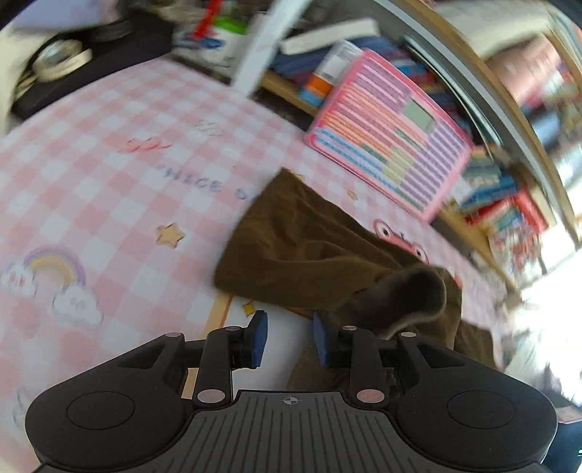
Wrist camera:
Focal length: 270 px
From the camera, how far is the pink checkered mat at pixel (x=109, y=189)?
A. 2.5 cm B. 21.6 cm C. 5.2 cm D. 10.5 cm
B. 21.6 cm
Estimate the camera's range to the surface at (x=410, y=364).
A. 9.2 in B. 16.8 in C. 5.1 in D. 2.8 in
D. 2.8 in
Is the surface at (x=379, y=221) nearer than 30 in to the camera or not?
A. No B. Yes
B. Yes
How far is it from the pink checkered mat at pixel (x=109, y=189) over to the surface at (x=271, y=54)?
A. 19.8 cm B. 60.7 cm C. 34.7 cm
C. 34.7 cm
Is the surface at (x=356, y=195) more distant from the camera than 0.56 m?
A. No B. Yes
A. No
